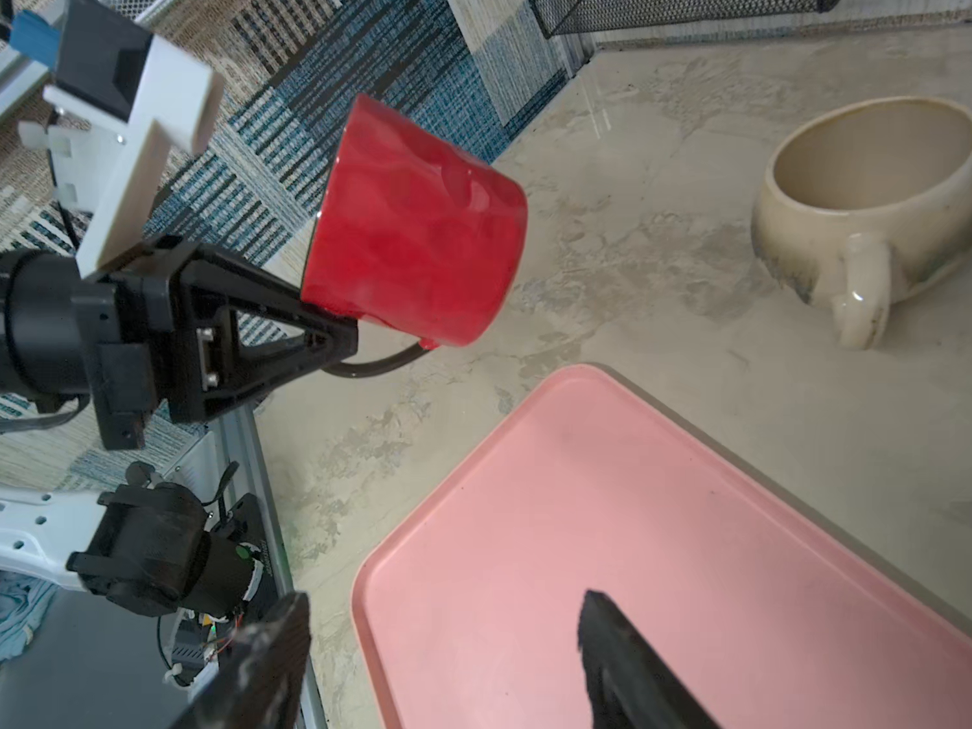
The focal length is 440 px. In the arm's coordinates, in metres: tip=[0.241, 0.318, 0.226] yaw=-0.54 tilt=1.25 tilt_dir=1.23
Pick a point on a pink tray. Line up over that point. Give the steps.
Pink tray: at (825, 667)
Spot straight below the gripper: (646, 718)
Gap right in the picture: about 0.086 m
Gap up in the picture: about 0.013 m
Picture right, in the arm's axes = (cos(yaw), sin(yaw)) = (cos(-0.54), sin(-0.54)) = (0.858, -0.514)
Picture up, in the arm's axes = (-sin(yaw), cos(yaw)) = (0.514, 0.858)
Move = gap right * picture right + gap up * picture up = 0.086 * (0.858, -0.514) + 0.013 * (0.514, 0.858) = (0.080, -0.033) m
Goal = tip + move = (0.241, 0.318) + (0.080, -0.033) = (0.321, 0.285) m
Length of the move = sqrt(0.080^2 + (-0.033)^2) = 0.087 m
Lined up before moving (within 0.02 m)? 0.087 >= 0.02, so no
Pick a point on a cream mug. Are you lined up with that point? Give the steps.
Cream mug: at (881, 236)
Spot straight below the gripper: (646, 718)
Gap right in the picture: about 0.182 m
Gap up in the picture: about 0.165 m
Picture right, in the arm's axes = (cos(yaw), sin(yaw)) = (cos(-0.54), sin(-0.54)) = (0.858, -0.514)
Picture up, in the arm's axes = (-sin(yaw), cos(yaw)) = (0.514, 0.858)
Move = gap right * picture right + gap up * picture up = 0.182 * (0.858, -0.514) + 0.165 * (0.514, 0.858) = (0.241, 0.048) m
Goal = tip + move = (0.241, 0.318) + (0.241, 0.048) = (0.482, 0.366) m
Length of the move = sqrt(0.241^2 + 0.048^2) = 0.246 m
Lined up (within 0.02 m)? 0.246 >= 0.02, so no
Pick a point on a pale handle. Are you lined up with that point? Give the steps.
Pale handle: at (860, 308)
Spot straight below the gripper: (646, 718)
Gap right in the picture: about 0.159 m
Gap up in the picture: about 0.137 m
Picture right, in the arm's axes = (cos(yaw), sin(yaw)) = (cos(-0.54), sin(-0.54)) = (0.858, -0.514)
Picture up, in the arm's axes = (-sin(yaw), cos(yaw)) = (0.514, 0.858)
Move = gap right * picture right + gap up * picture up = 0.159 * (0.858, -0.514) + 0.137 * (0.514, 0.858) = (0.207, 0.036) m
Goal = tip + move = (0.241, 0.318) + (0.207, 0.036) = (0.448, 0.354) m
Length of the move = sqrt(0.207^2 + 0.036^2) = 0.210 m
Lined up (within 0.02 m)? 0.210 >= 0.02, so no
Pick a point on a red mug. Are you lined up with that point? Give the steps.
Red mug: at (419, 236)
Spot straight below the gripper: (646, 718)
Gap right in the picture: about -0.003 m
Gap up in the picture: about 0.129 m
Picture right, in the arm's axes = (cos(yaw), sin(yaw)) = (cos(-0.54), sin(-0.54)) = (0.858, -0.514)
Picture up, in the arm's axes = (-sin(yaw), cos(yaw)) = (0.514, 0.858)
Move = gap right * picture right + gap up * picture up = -0.003 * (0.858, -0.514) + 0.129 * (0.514, 0.858) = (0.064, 0.112) m
Goal = tip + move = (0.241, 0.318) + (0.064, 0.112) = (0.305, 0.430) m
Length of the move = sqrt(0.064^2 + 0.112^2) = 0.129 m
Lined up (within 0.02 m)? 0.129 >= 0.02, so no
